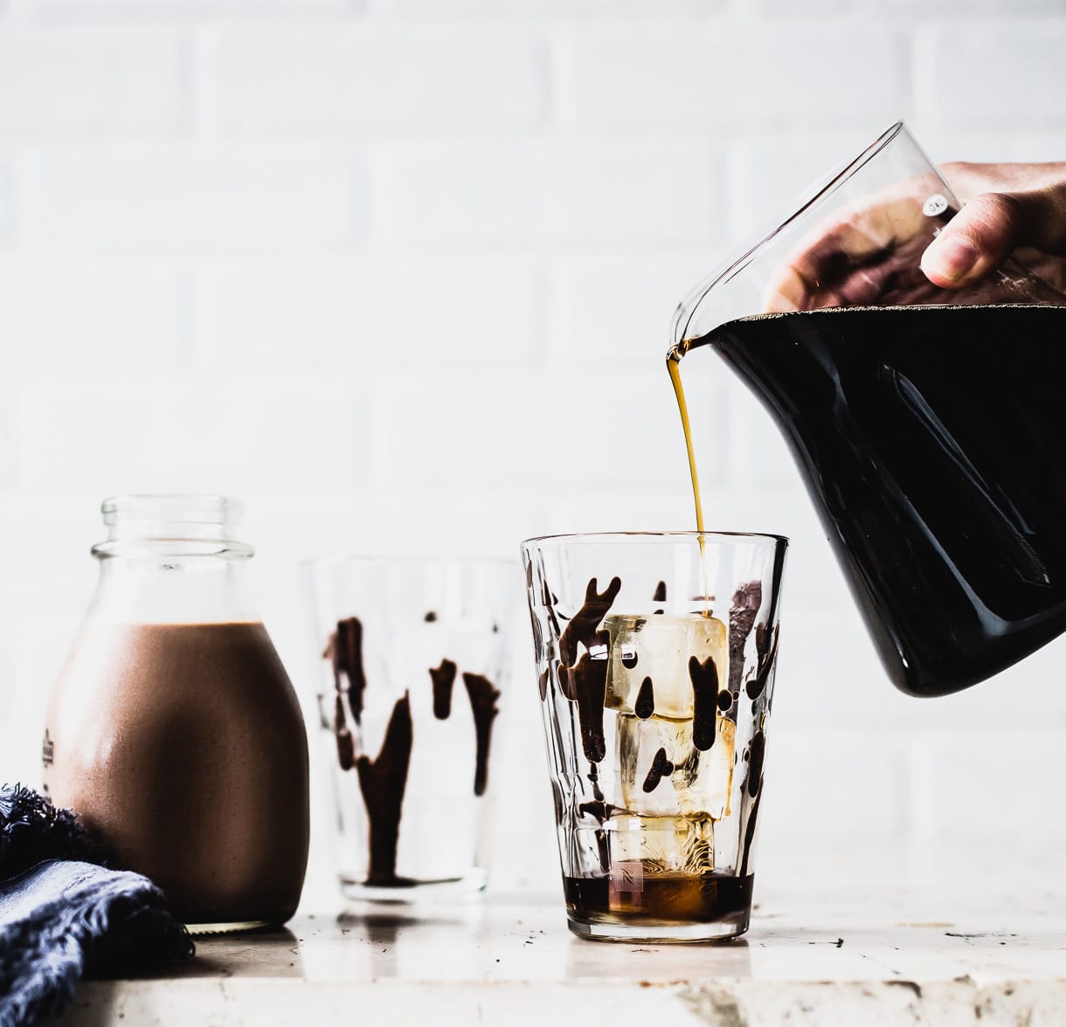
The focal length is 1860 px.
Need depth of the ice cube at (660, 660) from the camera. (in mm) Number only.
561

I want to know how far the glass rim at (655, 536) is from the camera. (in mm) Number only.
562

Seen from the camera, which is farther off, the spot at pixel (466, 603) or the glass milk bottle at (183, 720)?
spot at pixel (466, 603)

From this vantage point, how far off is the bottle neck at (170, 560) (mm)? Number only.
611

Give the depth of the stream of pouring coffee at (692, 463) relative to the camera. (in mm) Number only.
611

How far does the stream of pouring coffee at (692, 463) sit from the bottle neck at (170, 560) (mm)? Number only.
174

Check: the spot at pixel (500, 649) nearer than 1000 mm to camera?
Yes.

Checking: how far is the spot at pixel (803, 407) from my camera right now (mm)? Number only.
571

